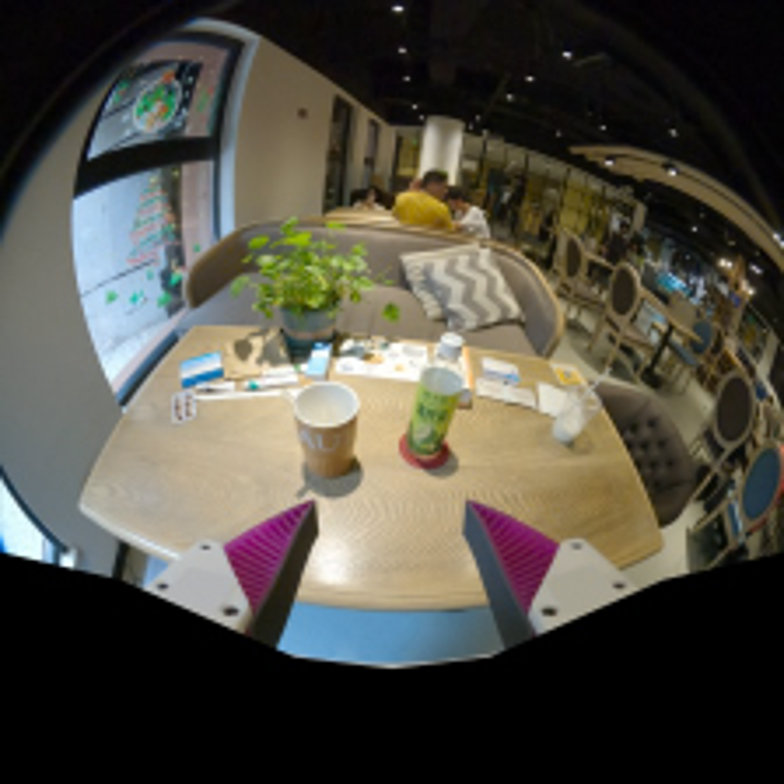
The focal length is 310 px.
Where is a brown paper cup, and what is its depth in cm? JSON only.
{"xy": [327, 428], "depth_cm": 37.2}
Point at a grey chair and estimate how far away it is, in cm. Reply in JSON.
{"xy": [544, 320], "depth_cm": 126.4}
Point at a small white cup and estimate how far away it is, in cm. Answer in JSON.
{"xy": [568, 414], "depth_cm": 54.1}
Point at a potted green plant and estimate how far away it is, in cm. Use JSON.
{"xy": [309, 274], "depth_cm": 57.7}
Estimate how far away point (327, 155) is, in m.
2.703
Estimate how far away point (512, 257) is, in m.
1.441
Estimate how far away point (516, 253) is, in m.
1.445
